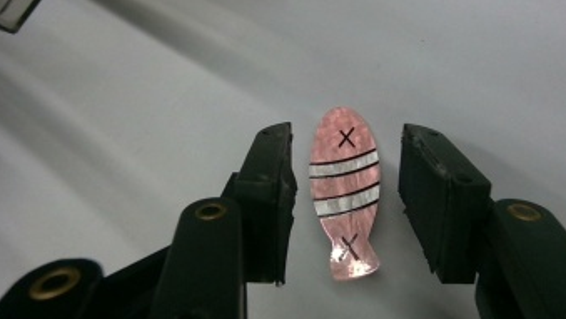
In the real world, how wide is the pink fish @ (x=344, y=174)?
2.0 cm
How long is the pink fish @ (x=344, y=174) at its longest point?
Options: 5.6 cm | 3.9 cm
5.6 cm
